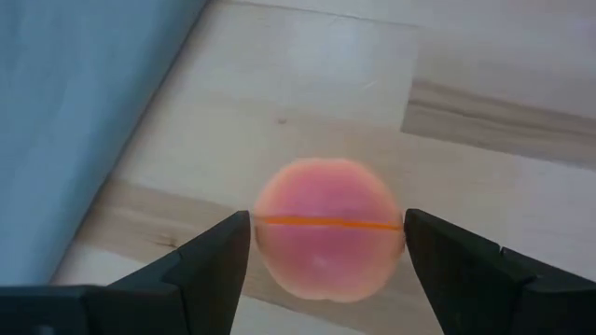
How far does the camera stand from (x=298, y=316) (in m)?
0.142

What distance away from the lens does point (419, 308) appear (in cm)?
13.1

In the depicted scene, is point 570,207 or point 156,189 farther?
point 156,189

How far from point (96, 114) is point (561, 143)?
200mm

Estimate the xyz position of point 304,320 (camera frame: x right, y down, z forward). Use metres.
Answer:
(0.003, 0.072, 0.141)

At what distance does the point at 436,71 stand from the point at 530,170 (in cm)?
5.5

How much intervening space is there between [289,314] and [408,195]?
0.078 meters

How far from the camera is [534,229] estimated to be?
12.1cm

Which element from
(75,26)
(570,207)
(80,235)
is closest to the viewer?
(570,207)

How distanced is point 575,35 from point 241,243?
14.6cm

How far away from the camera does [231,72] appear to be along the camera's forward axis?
0.141 metres

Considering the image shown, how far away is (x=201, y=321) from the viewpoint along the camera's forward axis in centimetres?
6.7

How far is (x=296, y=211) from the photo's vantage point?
0.324 ft

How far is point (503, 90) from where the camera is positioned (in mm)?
121

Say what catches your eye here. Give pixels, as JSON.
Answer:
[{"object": "pink toy fruit", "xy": [328, 229]}]

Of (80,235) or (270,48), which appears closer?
(270,48)

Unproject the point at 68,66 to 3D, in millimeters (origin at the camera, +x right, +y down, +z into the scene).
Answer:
(-109, -48, 144)

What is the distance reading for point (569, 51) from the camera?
0.381 ft
